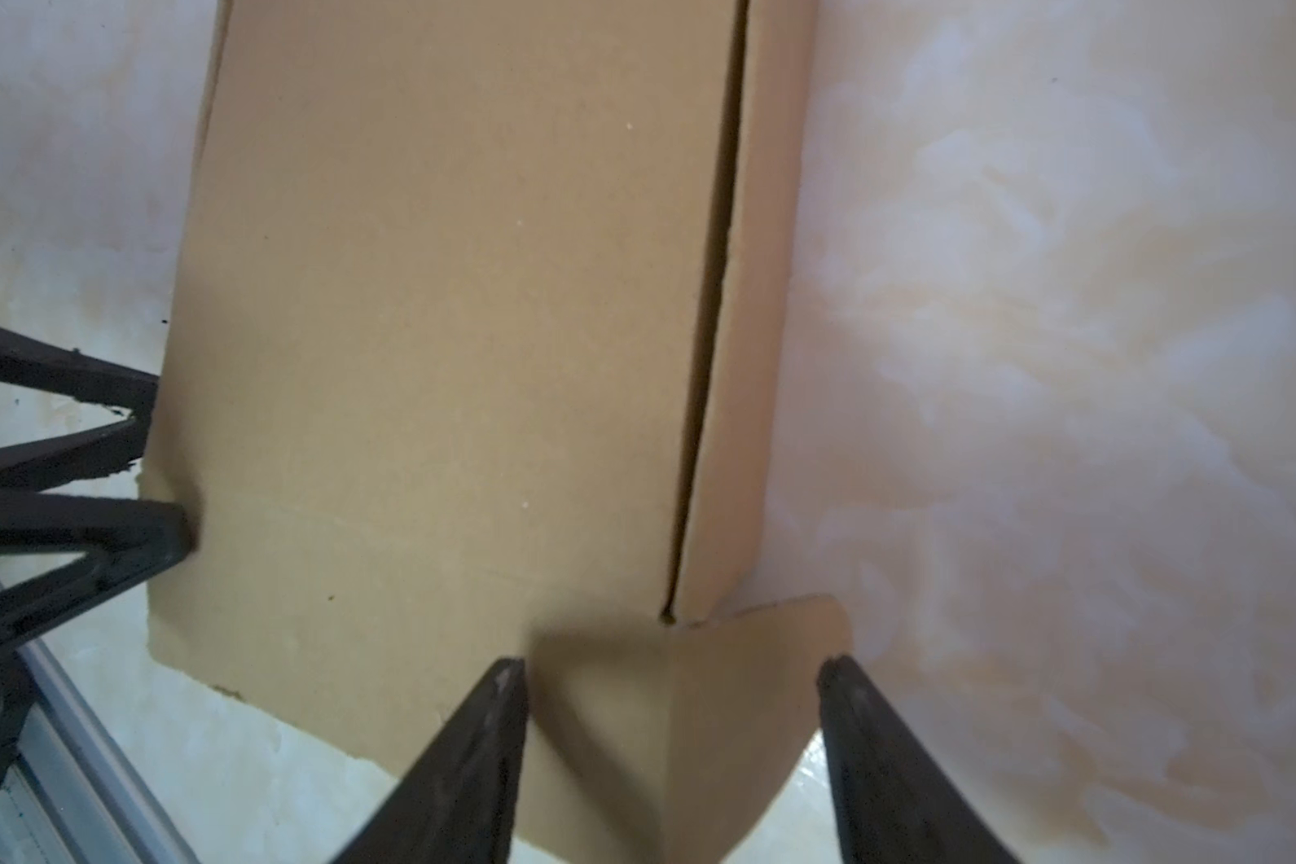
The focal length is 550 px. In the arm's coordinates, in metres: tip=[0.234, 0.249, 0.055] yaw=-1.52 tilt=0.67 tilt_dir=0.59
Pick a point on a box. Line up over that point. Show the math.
Box: pixel (458, 448)
Where the gripper would land: (661, 690)
Error right in the picture ≈ -0.040 m
Error up in the picture ≈ 0.038 m
Picture right, in the arm's axes = (cos(yaw), sin(yaw)) = (cos(-1.52), sin(-1.52)) = (0.051, -0.999)
Picture up, in the arm's axes = (-sin(yaw), cos(yaw)) = (0.999, 0.051)
Move = error right * picture right + error up * picture up = -0.040 * (0.051, -0.999) + 0.038 * (0.999, 0.051) = (0.036, 0.042) m
Target = tip + move = (0.234, 0.249) + (0.036, 0.042) = (0.270, 0.291) m
Distance to move = sqrt(0.036^2 + 0.042^2) = 0.055 m
Lined up to begin with (within 0.02 m)? 0.055 >= 0.02, so no
